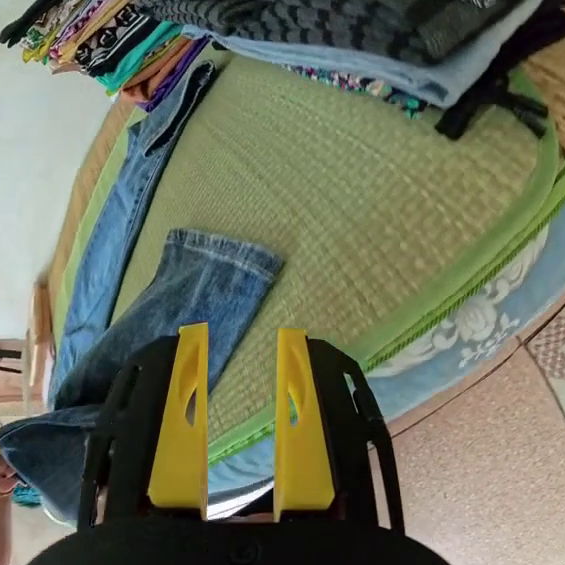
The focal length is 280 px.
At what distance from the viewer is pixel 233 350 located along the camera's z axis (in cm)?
25.4

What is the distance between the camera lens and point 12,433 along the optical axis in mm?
228

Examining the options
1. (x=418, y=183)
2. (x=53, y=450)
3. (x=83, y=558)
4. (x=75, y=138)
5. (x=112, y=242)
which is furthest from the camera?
(x=75, y=138)

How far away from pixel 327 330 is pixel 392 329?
4.8 centimetres

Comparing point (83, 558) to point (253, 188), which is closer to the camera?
point (83, 558)

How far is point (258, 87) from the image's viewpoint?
314mm

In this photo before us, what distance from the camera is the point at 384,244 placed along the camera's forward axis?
19.0cm

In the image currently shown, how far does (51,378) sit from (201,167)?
42.78 inches

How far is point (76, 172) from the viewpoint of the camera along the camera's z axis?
2.885 feet

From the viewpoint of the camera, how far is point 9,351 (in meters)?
1.14

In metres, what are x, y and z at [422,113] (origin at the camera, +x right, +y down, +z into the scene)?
(0.108, -0.130, 0.183)

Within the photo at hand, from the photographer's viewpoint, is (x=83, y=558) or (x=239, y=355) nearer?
(x=83, y=558)

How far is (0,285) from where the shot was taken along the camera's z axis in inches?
36.61

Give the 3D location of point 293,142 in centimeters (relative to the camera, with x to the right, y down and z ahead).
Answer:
(1.4, -13.8, 26.3)

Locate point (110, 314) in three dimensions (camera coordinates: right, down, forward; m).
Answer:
(-0.341, 0.054, 0.487)

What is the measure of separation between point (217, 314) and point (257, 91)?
0.28 meters

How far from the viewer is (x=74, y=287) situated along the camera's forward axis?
680 mm

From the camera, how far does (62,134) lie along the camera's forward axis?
75.1 cm

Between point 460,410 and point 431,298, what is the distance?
66.1cm

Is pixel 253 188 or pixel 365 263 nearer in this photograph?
pixel 365 263

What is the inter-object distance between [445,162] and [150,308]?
0.32 meters

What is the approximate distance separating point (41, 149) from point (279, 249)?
1.10 metres

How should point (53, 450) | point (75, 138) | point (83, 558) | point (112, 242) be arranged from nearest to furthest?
point (83, 558), point (53, 450), point (112, 242), point (75, 138)
